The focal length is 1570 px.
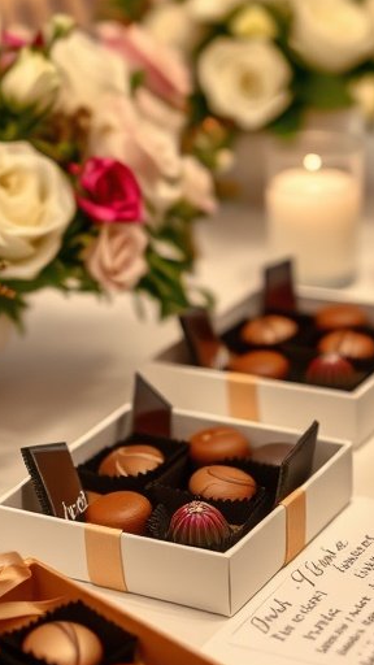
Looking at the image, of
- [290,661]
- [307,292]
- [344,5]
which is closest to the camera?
[290,661]

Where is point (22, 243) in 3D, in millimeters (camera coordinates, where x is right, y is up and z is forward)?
(-122, 66, 1159)

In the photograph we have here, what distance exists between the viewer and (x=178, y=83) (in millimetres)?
1496

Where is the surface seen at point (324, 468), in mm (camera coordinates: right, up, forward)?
(92, -91, 1061)

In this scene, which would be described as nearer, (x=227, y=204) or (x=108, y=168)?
(x=108, y=168)

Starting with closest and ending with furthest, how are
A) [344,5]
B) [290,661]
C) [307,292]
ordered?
[290,661] < [307,292] < [344,5]

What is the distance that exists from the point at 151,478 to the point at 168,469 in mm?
15

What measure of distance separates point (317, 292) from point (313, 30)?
1.19 feet

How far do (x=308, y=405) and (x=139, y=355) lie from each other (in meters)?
0.25

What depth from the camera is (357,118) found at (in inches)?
75.4

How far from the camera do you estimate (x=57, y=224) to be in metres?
1.17

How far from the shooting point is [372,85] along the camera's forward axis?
1.70m

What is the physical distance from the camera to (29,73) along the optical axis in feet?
4.09

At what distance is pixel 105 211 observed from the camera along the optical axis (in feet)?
3.95

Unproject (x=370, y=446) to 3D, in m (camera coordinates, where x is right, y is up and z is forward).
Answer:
(0.14, -0.09, 1.21)

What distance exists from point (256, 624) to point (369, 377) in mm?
331

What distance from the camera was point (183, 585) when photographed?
38.7 inches

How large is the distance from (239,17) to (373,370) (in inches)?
21.2

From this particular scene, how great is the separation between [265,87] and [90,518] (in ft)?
2.44

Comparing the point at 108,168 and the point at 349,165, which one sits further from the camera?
the point at 349,165

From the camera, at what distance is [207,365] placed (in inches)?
49.9

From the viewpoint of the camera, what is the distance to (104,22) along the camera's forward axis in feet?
5.99

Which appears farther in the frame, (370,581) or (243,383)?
(243,383)
